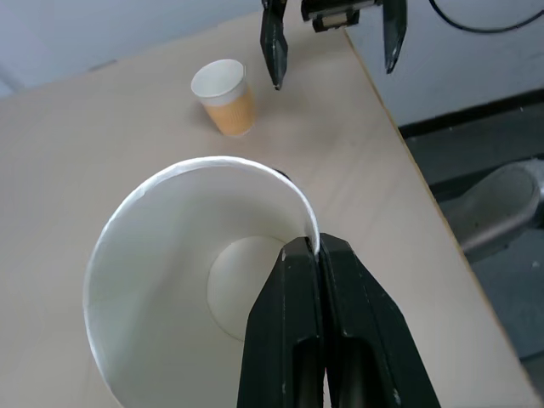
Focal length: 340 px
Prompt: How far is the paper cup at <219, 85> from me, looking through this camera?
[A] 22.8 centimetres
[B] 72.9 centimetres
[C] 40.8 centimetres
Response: [C] 40.8 centimetres

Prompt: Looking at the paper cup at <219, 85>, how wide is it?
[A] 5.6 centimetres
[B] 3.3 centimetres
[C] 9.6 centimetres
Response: [A] 5.6 centimetres

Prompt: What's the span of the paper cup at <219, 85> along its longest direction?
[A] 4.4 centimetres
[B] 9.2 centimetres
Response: [B] 9.2 centimetres

